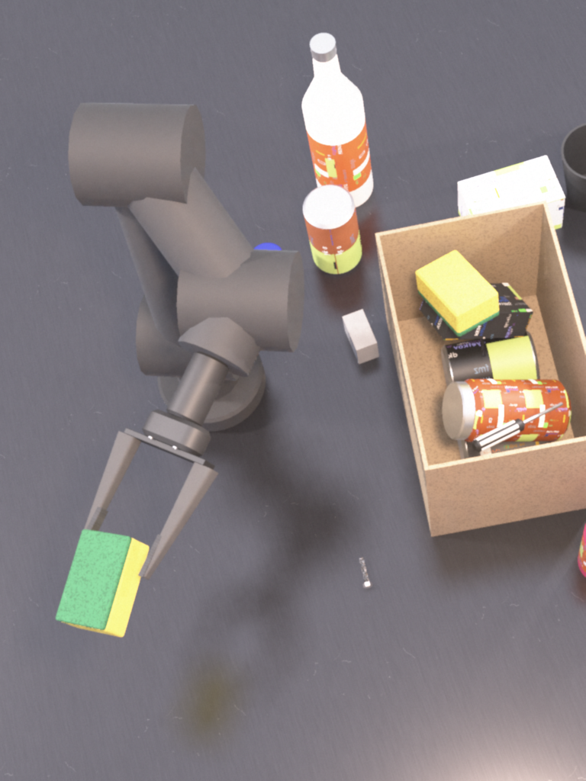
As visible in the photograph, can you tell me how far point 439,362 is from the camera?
5.544ft

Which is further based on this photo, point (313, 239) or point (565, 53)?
point (565, 53)

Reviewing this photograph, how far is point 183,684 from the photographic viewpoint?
1.559 m

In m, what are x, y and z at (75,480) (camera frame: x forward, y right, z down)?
(1.688, -0.277, 0.115)

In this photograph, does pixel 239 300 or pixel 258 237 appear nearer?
pixel 239 300

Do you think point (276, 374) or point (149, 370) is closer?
point (149, 370)

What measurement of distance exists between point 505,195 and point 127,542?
28.14 inches

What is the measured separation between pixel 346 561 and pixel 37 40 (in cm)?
95.7

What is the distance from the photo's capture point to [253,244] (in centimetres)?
180.3

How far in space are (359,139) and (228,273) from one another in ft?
1.455

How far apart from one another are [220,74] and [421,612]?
2.803 feet

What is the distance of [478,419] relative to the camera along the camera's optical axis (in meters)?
1.467

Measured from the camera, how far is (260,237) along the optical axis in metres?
1.806

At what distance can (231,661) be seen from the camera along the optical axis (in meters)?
1.563

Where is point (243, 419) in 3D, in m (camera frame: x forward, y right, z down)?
(1.686, -0.064, 0.036)

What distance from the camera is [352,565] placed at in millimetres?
1594

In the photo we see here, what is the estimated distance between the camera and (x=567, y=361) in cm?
156.5

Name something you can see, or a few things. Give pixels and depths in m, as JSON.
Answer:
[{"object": "sponge", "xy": [102, 583], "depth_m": 1.291}]
